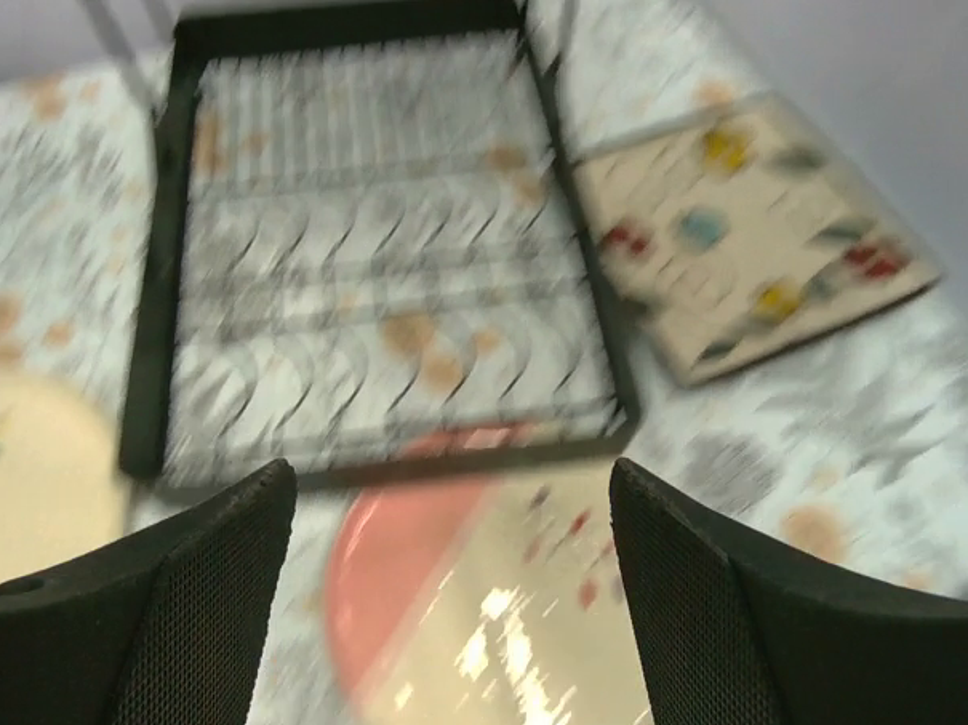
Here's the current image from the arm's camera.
Q1. What about the cream ceramic plate at <34, 496>, within 50 centimeters of the jaw tips?
A1. Yes

